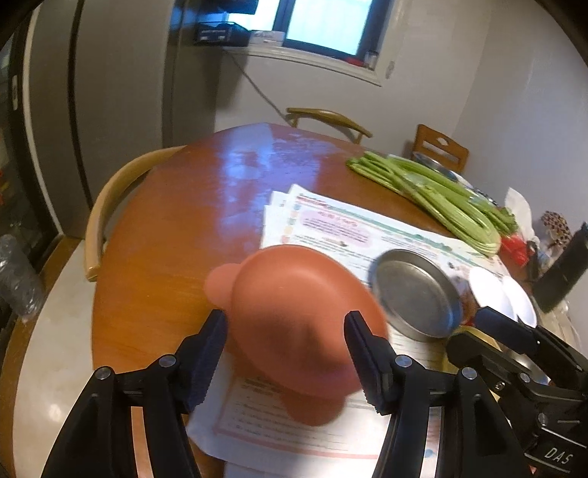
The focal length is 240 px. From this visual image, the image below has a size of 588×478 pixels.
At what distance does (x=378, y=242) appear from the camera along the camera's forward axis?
0.333 metres

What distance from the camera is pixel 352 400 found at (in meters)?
0.162

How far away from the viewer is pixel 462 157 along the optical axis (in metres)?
1.126

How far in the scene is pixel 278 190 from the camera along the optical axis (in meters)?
0.379

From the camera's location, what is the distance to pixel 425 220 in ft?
1.447

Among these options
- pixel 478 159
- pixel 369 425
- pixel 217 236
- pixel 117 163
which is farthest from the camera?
pixel 478 159

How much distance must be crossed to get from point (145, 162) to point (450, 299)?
622 millimetres

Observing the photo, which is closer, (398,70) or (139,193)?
(139,193)

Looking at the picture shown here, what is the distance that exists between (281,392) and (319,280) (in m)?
0.117

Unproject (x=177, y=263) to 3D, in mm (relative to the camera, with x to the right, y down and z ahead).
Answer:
(-123, 25, 227)

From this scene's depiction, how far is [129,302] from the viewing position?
178 millimetres

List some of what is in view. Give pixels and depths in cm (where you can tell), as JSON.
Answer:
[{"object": "black bottle", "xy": [567, 271]}, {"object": "steel dish", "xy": [415, 294], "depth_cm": 27.3}]

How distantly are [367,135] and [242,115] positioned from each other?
730mm

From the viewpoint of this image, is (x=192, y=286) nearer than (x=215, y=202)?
Yes

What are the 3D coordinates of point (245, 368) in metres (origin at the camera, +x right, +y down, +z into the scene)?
(-0.039, 0.103, 0.165)

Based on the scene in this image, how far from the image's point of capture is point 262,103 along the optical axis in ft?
3.951

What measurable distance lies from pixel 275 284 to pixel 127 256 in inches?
6.67

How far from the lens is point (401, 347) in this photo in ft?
0.685
